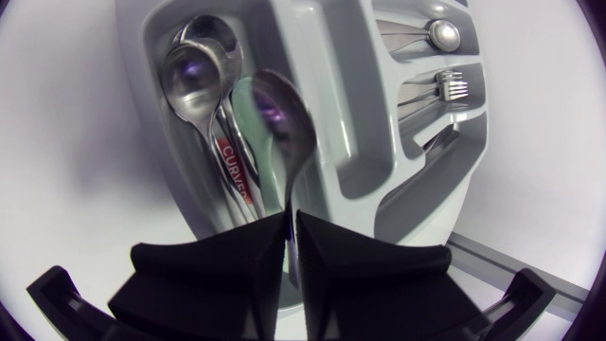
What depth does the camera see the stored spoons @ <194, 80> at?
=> About 0.086 m.
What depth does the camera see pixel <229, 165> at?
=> About 0.115 m.
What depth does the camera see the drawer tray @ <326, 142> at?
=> About 0.101 m.
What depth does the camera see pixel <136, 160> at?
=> About 0.096 m.
